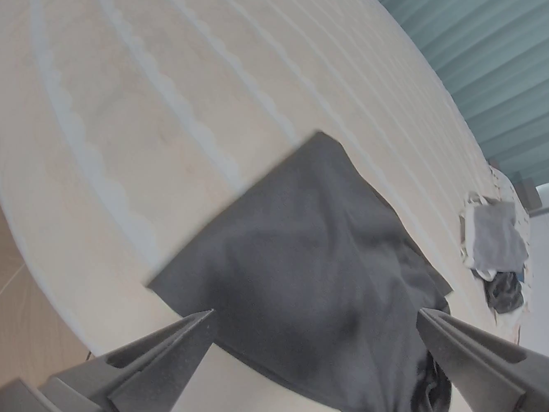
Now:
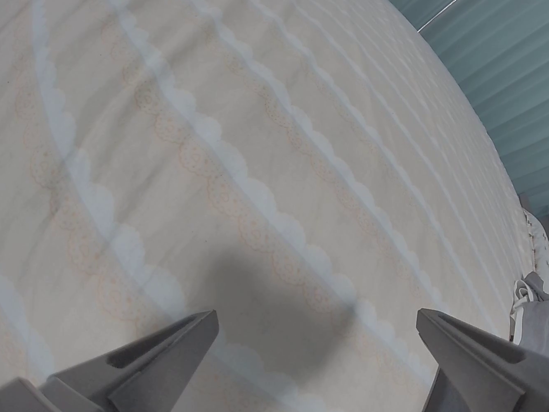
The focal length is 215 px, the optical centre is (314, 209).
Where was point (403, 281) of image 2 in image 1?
[263, 50]
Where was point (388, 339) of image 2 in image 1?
[234, 67]
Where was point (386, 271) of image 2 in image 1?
[245, 38]
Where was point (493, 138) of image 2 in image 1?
[457, 101]
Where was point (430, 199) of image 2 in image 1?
[316, 40]
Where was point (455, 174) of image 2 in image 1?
[365, 55]
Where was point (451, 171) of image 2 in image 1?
[358, 49]
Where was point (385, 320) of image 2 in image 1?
[234, 56]
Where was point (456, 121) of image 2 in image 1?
[389, 45]
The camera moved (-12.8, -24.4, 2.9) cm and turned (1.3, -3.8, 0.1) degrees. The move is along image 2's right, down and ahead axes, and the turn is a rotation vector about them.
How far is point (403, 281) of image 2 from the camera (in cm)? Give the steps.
In image 1: (263, 50)
Lens distortion: too large to triangulate
Depth by eye ~ 18.6 cm
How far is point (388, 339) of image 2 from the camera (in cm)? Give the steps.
In image 1: (234, 67)
Lens distortion: too large to triangulate
Depth by eye ~ 15.8 cm
